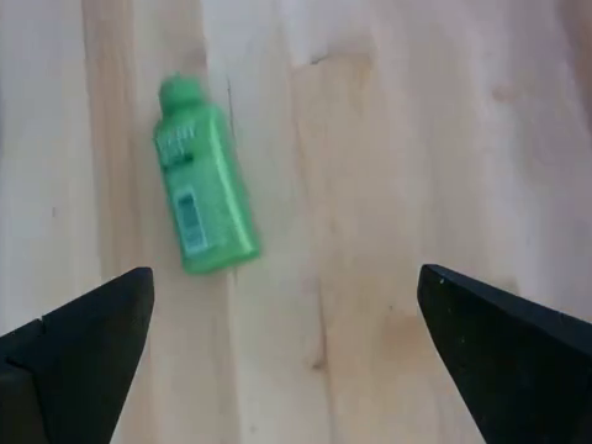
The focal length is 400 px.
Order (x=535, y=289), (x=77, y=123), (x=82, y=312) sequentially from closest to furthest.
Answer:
(x=82, y=312) < (x=535, y=289) < (x=77, y=123)

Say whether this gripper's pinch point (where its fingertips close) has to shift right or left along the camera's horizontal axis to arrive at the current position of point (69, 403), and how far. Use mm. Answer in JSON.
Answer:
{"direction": "left", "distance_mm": 38}

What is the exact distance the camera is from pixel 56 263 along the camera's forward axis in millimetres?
220

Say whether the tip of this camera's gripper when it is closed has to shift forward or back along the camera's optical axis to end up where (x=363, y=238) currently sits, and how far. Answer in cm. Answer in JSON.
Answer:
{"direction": "forward", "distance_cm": 9.2}

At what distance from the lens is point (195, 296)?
207 millimetres

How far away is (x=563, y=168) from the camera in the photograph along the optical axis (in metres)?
0.196

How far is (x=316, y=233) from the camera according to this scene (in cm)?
20.5

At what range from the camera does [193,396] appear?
199mm

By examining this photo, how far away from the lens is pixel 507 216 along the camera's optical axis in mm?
195

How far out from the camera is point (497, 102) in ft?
0.668

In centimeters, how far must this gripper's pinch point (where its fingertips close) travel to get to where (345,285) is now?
9.4

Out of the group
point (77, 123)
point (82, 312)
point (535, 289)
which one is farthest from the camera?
point (77, 123)

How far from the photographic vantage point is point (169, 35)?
232mm

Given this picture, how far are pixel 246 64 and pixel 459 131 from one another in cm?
11.7

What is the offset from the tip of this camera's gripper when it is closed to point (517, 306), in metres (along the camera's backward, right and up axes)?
(0.022, 0.046, 0.001)

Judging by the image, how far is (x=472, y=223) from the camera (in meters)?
0.197

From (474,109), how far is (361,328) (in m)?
0.120

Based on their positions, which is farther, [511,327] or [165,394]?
[165,394]

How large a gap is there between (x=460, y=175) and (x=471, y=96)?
4.0 centimetres

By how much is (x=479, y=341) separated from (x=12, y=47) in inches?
12.11

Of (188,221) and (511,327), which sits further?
(188,221)

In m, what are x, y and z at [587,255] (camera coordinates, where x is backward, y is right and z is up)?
(-0.189, 0.128, -0.015)

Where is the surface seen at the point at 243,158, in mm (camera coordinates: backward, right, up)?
(-215, -29, 34)

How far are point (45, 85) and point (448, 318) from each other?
0.262 metres

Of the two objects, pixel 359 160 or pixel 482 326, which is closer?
pixel 482 326

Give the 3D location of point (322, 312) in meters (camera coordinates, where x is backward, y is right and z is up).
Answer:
(-0.199, 0.012, -0.044)

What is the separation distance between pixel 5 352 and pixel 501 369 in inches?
3.64
